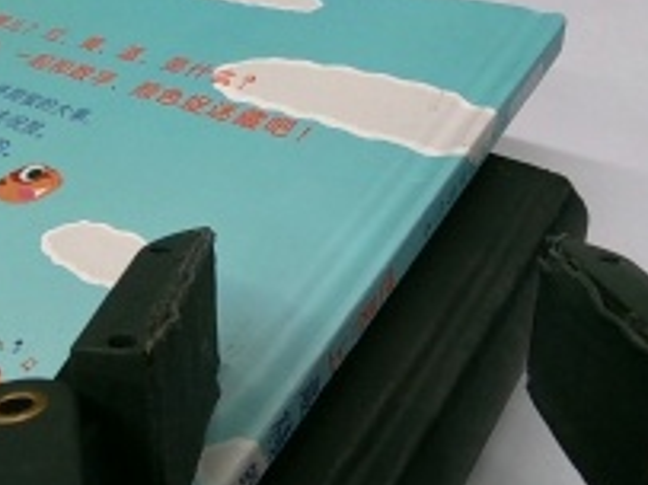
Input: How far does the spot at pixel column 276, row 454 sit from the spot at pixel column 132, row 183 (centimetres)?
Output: 7.7
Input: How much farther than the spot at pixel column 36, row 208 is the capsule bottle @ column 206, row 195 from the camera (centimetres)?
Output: No capsule bottle in this image.
